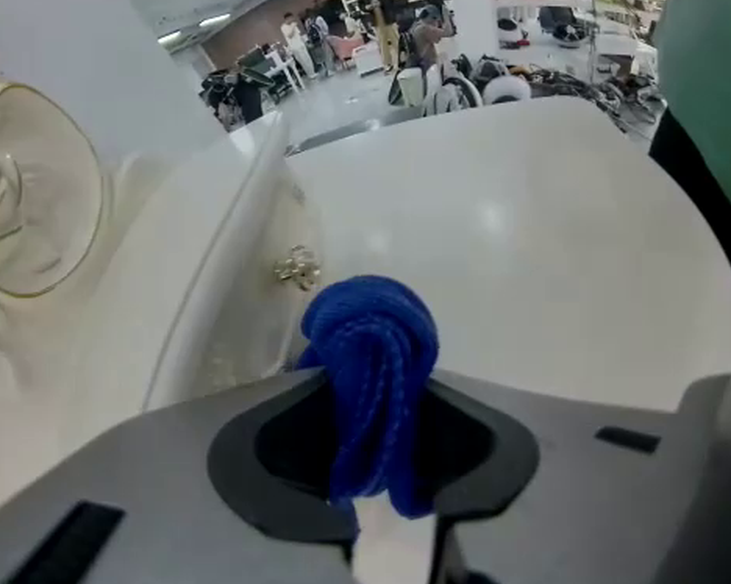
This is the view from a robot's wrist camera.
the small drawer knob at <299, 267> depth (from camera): 13 cm
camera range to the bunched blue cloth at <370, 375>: 9 cm
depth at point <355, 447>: 9 cm
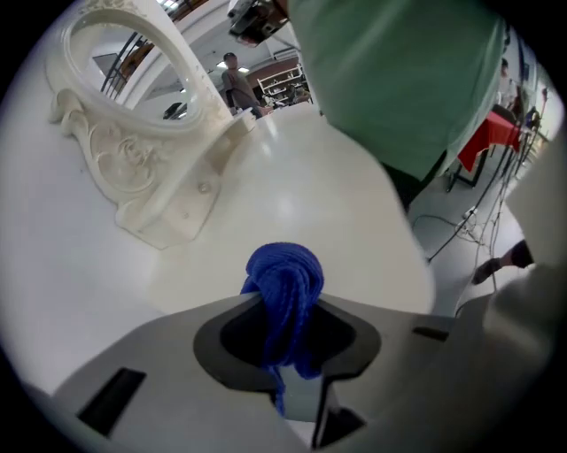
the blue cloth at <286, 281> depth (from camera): 9 cm
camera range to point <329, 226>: 15 cm
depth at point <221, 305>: 8 cm
